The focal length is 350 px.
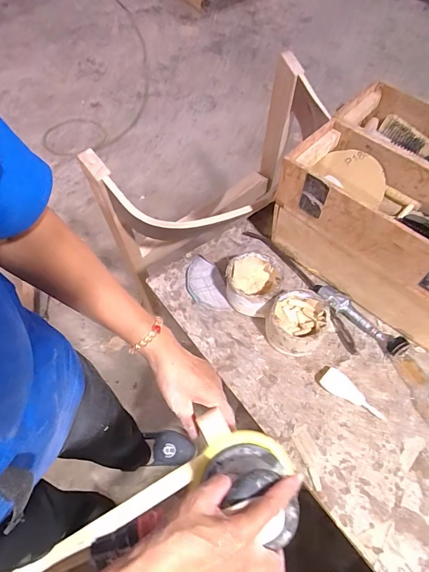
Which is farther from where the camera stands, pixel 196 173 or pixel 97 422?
pixel 196 173

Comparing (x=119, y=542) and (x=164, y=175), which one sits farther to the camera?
(x=164, y=175)

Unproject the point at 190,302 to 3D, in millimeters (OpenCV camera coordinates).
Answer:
(-38, 27, 565)

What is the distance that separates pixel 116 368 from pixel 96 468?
12.15 inches

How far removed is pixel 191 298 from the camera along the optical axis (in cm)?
56.7

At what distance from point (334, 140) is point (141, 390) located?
3.070 feet

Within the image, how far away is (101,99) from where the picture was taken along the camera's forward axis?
2.016 m

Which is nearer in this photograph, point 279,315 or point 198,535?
point 198,535

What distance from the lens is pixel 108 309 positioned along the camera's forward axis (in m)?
0.376

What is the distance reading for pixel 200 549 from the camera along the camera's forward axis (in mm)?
267

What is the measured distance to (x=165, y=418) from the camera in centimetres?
108.8

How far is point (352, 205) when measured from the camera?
1.405ft

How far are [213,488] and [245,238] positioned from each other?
0.415 metres

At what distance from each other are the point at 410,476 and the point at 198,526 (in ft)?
0.976

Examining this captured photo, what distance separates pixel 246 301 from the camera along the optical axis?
51.3 cm

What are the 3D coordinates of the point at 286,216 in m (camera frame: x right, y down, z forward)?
(0.110, -0.105, 0.539)

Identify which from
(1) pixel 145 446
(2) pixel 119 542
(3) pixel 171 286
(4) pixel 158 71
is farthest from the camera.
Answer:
(4) pixel 158 71

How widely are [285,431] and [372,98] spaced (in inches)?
20.13

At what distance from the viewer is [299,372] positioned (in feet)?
1.634

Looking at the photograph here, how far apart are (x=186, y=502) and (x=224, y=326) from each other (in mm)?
276

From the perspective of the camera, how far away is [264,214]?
629 mm

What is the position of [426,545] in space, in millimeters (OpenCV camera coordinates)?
(243, 297, 378)

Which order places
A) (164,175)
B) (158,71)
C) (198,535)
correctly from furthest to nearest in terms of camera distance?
1. (158,71)
2. (164,175)
3. (198,535)
